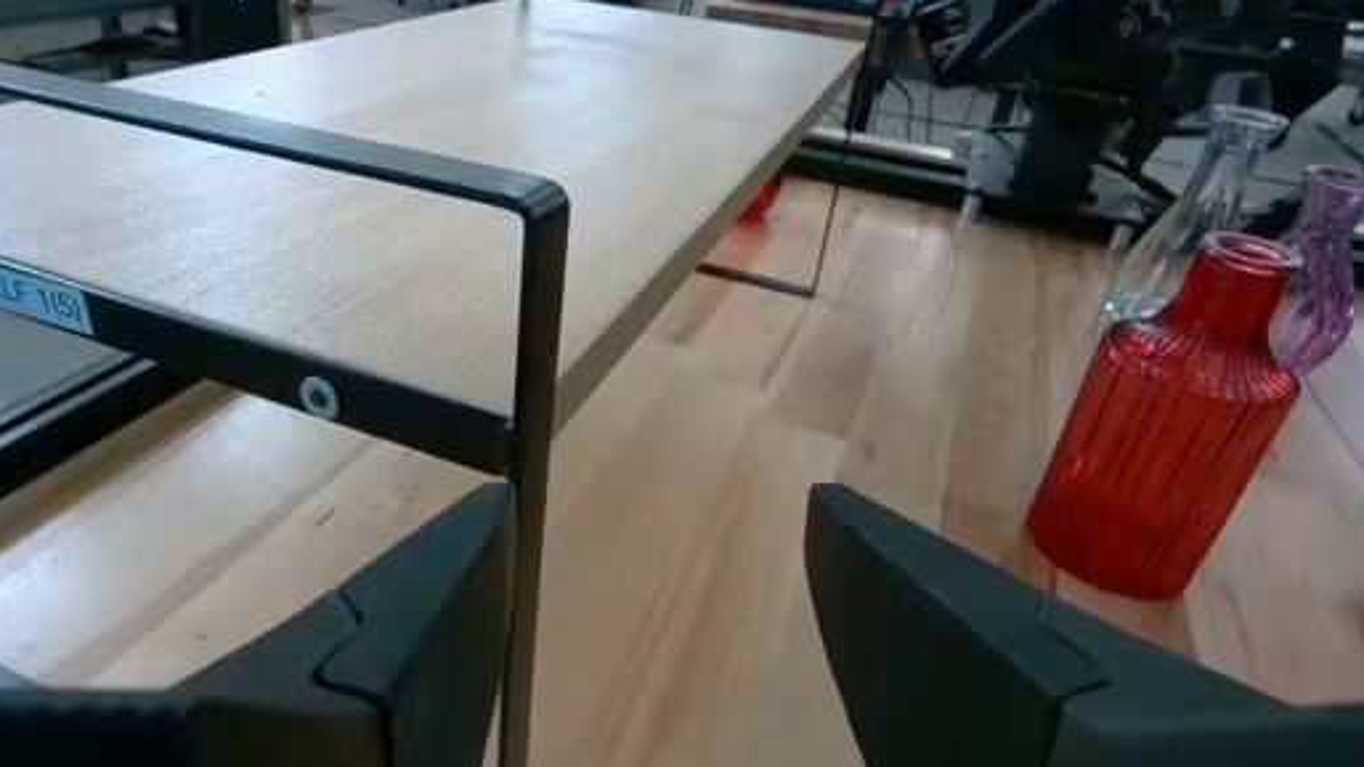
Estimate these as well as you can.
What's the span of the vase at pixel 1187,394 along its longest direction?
About 13.0 cm
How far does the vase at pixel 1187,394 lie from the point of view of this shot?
About 27.8 cm
